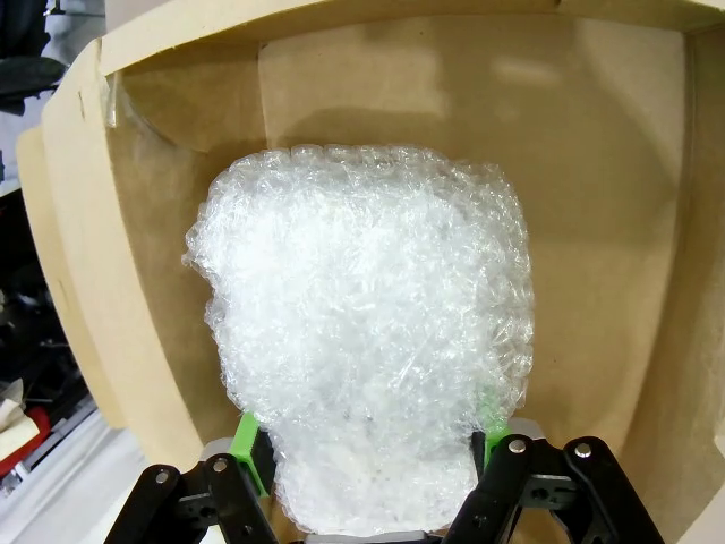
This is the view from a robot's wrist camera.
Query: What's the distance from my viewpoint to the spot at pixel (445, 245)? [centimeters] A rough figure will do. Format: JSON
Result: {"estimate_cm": 9}
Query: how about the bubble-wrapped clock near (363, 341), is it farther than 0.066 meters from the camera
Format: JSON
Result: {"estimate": true}
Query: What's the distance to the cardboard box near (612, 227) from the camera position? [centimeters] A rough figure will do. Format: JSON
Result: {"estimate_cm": 14}
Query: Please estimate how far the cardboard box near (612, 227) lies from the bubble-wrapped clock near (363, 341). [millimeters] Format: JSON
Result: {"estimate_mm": 115}
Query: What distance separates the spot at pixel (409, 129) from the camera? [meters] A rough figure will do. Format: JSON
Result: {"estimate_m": 0.15}
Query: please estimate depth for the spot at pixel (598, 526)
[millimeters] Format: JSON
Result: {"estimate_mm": 72}
